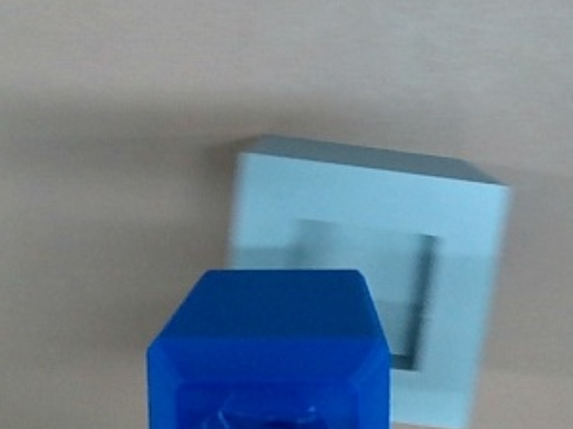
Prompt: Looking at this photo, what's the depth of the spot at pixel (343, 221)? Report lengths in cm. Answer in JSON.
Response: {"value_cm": 25.7}

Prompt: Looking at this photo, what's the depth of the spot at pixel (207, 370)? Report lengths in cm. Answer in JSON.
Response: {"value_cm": 14.2}

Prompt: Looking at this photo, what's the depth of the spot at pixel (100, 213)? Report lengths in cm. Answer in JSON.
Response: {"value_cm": 33.4}

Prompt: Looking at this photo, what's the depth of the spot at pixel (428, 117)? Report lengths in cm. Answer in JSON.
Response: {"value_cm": 32.0}

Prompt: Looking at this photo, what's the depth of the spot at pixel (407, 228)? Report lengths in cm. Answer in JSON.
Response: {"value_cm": 25.8}

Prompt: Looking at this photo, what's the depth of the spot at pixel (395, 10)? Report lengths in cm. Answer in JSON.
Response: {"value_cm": 31.2}

